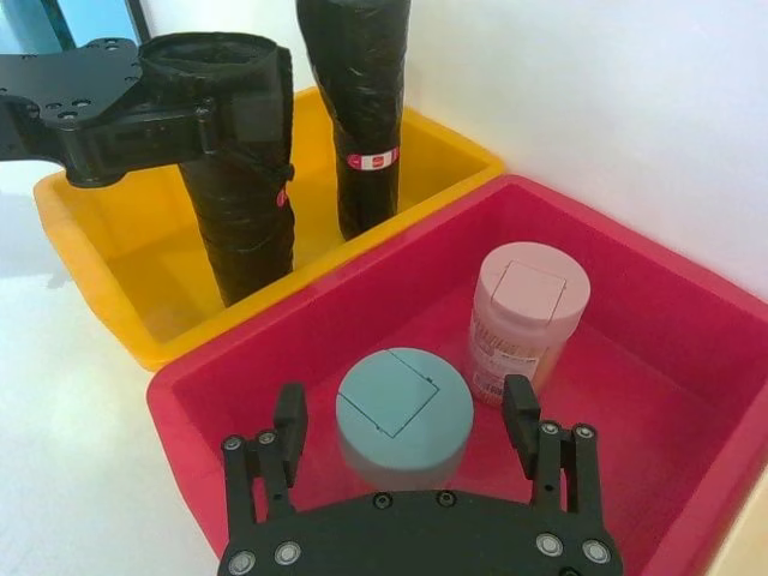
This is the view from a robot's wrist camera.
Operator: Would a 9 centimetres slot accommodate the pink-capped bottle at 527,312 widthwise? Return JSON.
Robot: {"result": true}
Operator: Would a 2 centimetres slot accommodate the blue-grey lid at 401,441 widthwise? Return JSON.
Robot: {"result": false}
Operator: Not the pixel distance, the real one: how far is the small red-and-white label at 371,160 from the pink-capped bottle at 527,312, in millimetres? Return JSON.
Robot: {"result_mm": 141}
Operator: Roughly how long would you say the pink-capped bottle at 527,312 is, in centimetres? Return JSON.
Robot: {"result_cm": 8.7}
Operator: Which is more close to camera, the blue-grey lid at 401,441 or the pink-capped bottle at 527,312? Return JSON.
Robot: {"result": "blue-grey lid"}
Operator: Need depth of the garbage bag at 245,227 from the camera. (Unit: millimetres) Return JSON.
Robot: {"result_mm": 226}
